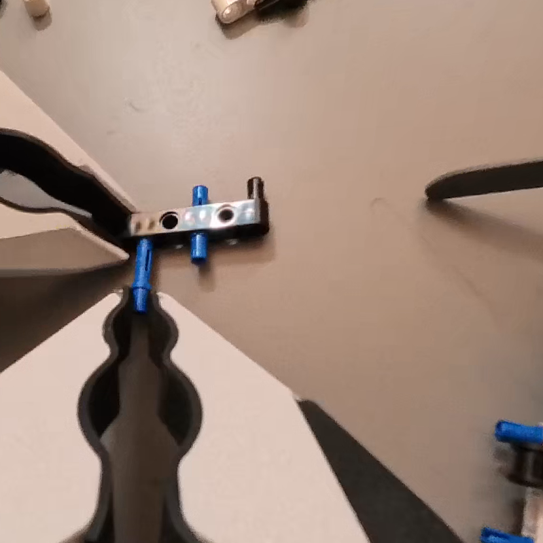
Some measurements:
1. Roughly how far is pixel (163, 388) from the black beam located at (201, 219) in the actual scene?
Approximately 6.2 centimetres.
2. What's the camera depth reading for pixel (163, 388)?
Approximately 10.3 centimetres.
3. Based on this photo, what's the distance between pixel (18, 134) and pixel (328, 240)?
Approximately 8.8 centimetres.
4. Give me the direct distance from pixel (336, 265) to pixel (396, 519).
Approximately 8.7 centimetres.
